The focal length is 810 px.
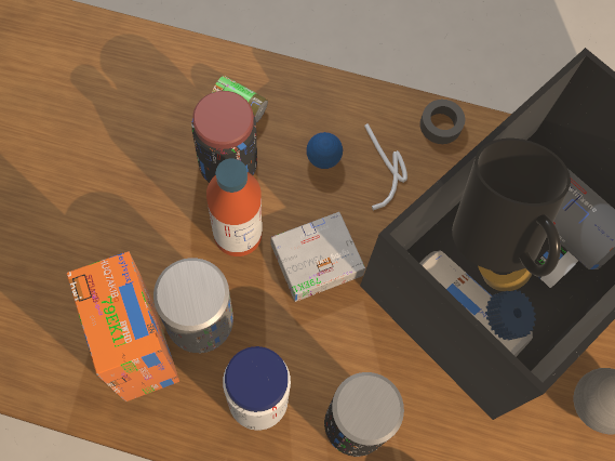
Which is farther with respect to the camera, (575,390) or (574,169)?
(574,169)

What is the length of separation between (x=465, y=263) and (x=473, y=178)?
206mm

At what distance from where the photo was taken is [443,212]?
3.006ft

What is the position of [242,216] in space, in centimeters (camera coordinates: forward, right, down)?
(80.7, -6.5, -1.4)

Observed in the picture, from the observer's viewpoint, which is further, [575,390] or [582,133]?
[582,133]

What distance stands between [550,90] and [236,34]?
3.607 feet

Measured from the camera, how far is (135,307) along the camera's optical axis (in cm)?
72.9

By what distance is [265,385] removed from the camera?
0.73 metres

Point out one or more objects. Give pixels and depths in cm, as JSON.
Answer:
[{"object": "box", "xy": [317, 257], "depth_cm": 89.1}, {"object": "ball", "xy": [607, 400], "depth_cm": 81.3}, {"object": "jar", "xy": [224, 132], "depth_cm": 83.9}, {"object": "gear", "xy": [510, 315], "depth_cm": 80.0}]

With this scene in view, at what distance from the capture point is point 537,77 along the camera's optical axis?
179.7 centimetres

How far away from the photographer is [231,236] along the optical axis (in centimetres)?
85.4

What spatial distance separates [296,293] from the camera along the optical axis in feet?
2.87

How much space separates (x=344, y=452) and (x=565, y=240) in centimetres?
33.4

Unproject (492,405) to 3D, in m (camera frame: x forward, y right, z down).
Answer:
(0.833, 0.188, 0.178)

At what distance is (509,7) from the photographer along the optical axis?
186.0 cm

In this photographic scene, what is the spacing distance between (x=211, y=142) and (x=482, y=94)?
107.6 centimetres

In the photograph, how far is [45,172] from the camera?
0.94 meters
